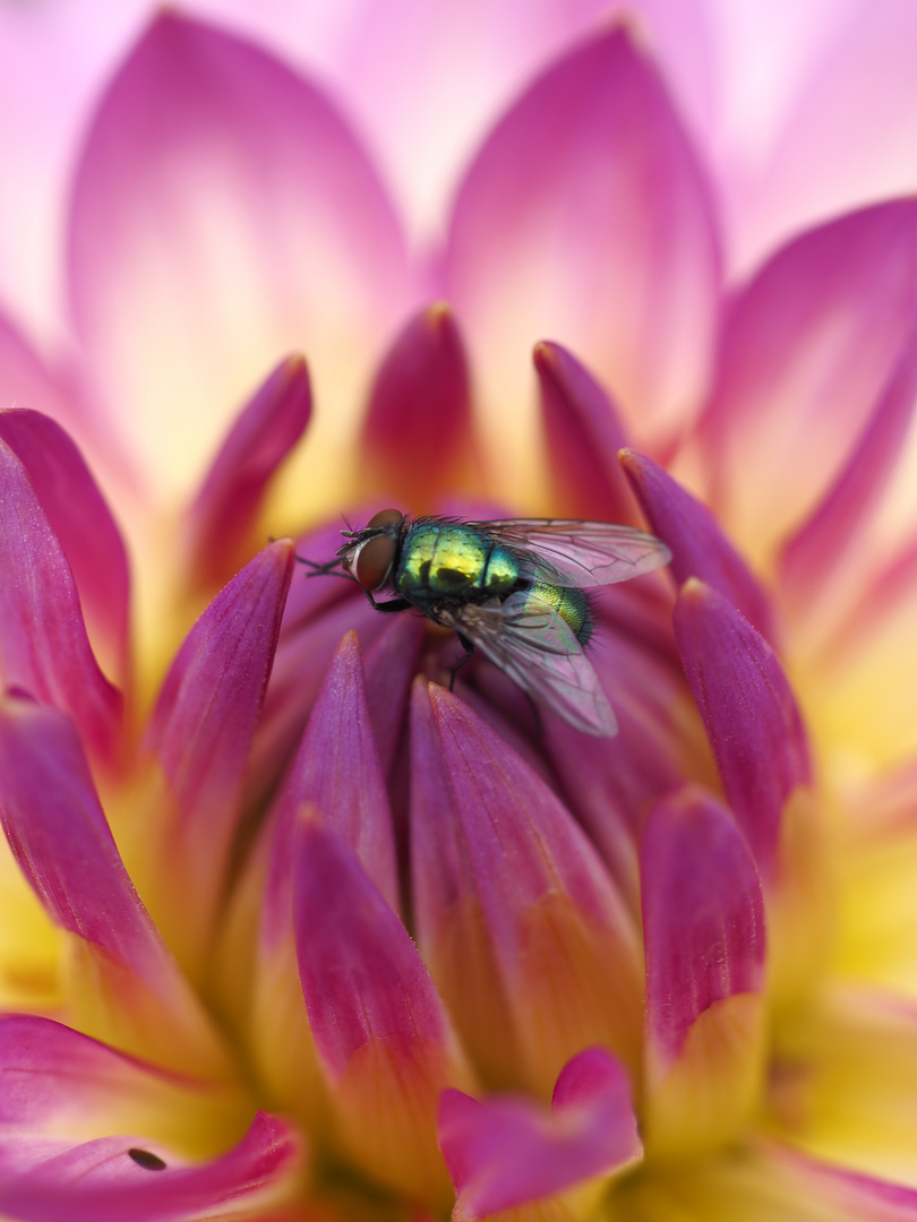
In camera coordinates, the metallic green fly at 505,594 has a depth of 68 mm.
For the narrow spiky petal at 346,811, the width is 4 mm.
